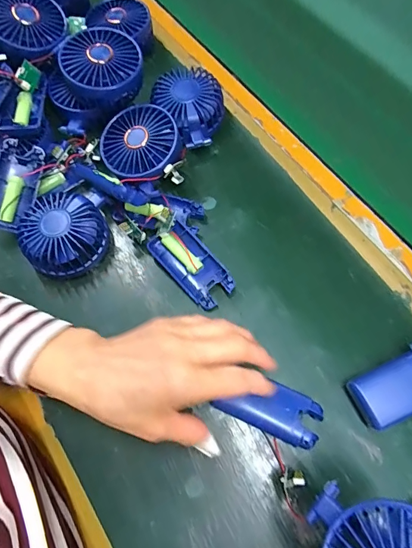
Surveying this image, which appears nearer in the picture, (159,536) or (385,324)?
(159,536)

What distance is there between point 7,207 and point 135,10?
305 millimetres

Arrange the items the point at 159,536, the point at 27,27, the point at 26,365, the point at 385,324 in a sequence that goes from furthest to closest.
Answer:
the point at 27,27 > the point at 385,324 > the point at 159,536 > the point at 26,365

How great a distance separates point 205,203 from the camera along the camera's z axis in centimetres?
40.9

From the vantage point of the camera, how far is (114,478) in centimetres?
30.9

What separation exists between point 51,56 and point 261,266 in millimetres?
337

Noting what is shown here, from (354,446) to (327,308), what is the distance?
12.2 centimetres

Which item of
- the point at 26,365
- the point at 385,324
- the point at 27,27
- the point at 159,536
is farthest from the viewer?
the point at 27,27

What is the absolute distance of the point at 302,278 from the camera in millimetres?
379

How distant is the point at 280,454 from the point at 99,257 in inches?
9.88

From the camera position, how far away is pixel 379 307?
364 millimetres

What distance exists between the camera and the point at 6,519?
0.691ft

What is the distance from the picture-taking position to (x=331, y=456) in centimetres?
32.2

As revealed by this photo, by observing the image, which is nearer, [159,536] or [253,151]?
[159,536]

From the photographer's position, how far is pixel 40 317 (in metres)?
0.27

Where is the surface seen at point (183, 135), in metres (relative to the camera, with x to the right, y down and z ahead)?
(-0.027, -0.161, 0.420)

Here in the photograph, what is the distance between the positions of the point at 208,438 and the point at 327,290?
191 mm

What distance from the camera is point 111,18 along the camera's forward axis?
456mm

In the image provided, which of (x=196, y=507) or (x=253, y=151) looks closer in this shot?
(x=196, y=507)

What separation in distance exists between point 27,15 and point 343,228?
1.374 ft

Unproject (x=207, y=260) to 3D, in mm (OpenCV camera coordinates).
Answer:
(1, -14, 367)

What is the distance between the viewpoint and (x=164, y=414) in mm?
239

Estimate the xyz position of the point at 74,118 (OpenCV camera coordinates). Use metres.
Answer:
(-0.153, -0.181, 0.416)
